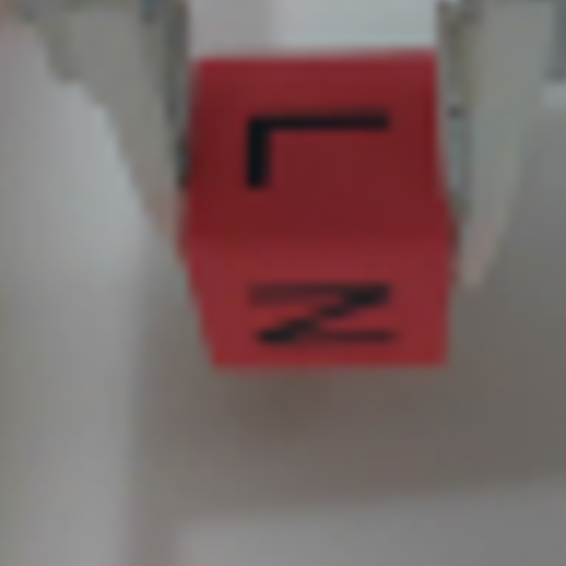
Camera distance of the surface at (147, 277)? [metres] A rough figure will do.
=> about 0.21 metres
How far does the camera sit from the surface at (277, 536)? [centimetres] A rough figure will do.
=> about 18 centimetres
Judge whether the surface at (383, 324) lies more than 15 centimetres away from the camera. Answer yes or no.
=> yes
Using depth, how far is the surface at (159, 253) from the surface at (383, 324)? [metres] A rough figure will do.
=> about 0.04 metres
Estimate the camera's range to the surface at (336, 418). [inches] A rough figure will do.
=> about 8 inches
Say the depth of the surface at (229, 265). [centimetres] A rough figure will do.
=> about 18 centimetres
